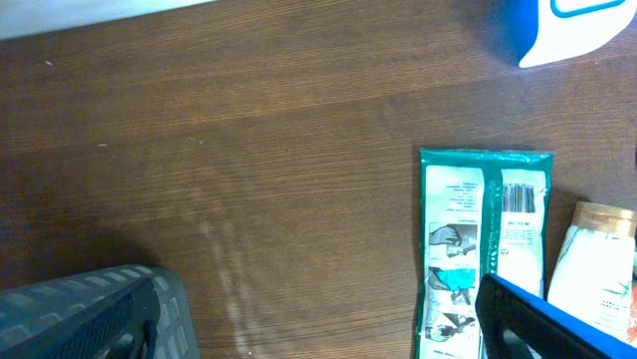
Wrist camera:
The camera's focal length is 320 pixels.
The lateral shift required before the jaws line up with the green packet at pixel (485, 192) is 17.8 cm right.
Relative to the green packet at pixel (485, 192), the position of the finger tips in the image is lower.
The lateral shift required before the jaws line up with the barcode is 21.4 cm right.
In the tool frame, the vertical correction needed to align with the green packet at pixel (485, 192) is 9.2 cm down.
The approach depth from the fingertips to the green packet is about 23.4 cm.
